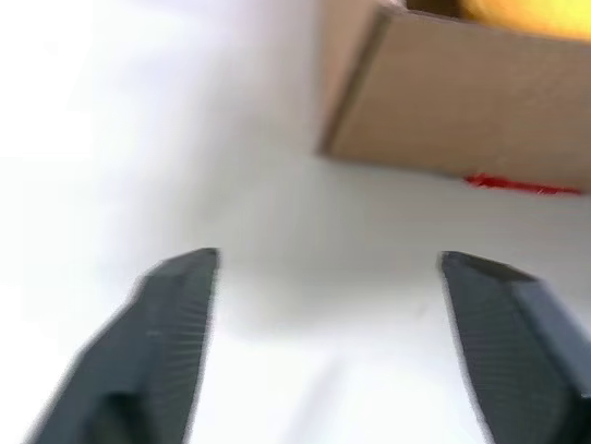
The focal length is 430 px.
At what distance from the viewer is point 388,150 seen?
0.147m

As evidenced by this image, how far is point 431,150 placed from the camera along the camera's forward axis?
0.145 m

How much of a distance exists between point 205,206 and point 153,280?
5.8cm

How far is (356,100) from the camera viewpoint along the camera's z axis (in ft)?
0.412

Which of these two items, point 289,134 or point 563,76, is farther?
point 289,134

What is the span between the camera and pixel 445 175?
0.505 feet

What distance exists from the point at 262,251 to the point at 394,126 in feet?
0.188

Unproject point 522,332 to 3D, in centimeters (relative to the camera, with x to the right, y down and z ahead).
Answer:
(3.5, 1.7, 6.5)

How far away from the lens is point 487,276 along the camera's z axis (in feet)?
0.268

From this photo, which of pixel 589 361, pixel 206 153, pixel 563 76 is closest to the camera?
pixel 589 361

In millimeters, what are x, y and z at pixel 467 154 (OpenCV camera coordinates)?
(58, -23, 145)

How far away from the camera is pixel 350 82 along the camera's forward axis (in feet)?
0.388

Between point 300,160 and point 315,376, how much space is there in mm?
72

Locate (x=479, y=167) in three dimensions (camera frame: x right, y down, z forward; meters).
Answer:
(0.066, -0.020, 0.152)

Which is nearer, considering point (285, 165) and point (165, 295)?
point (165, 295)

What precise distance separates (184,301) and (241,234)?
62 mm

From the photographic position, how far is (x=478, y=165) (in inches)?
5.93

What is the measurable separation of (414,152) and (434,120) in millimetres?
19

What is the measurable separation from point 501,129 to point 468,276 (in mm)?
62

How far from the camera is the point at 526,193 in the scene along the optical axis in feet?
0.505

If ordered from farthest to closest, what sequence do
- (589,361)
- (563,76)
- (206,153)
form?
1. (206,153)
2. (563,76)
3. (589,361)

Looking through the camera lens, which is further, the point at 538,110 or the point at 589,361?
the point at 538,110

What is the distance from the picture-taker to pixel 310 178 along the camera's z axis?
14.7cm
